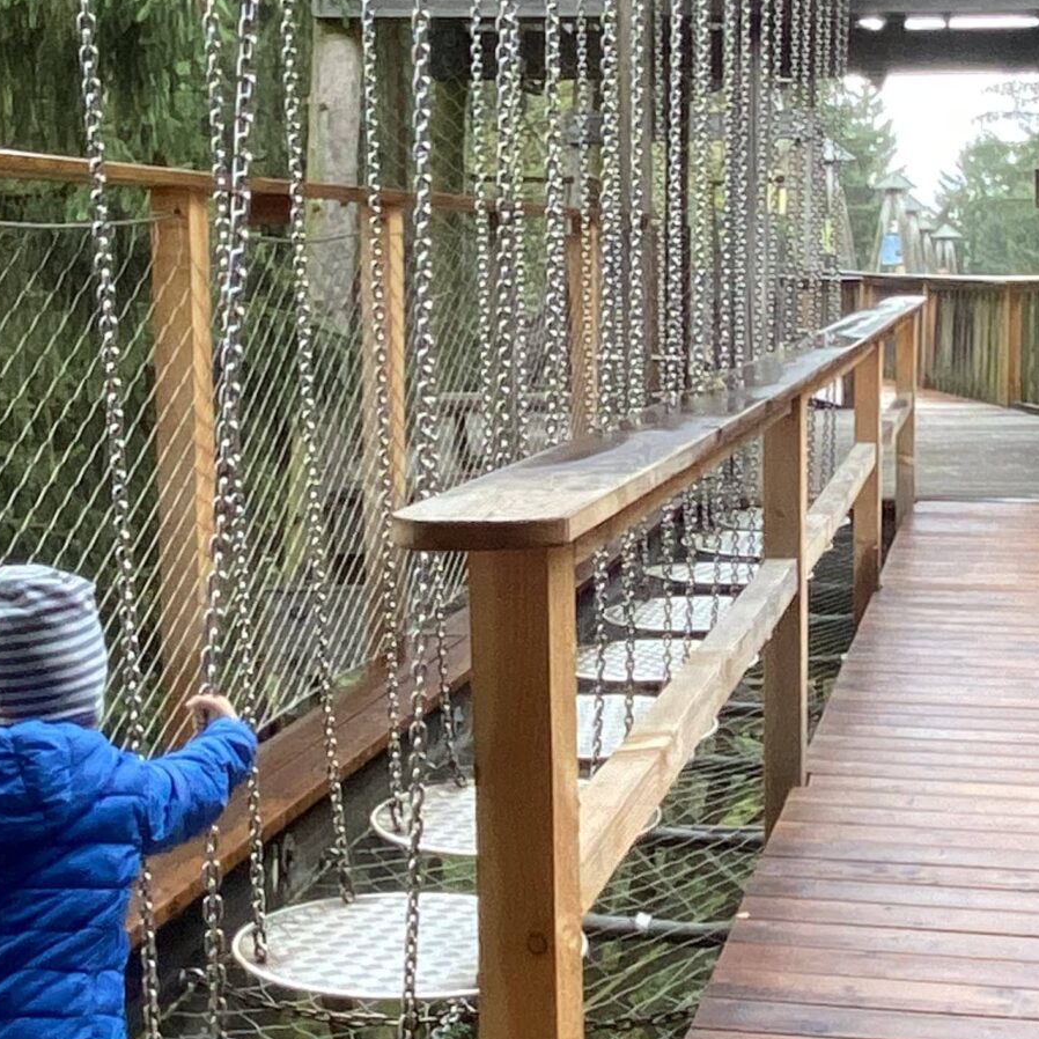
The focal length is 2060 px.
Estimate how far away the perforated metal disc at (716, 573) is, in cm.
545.7
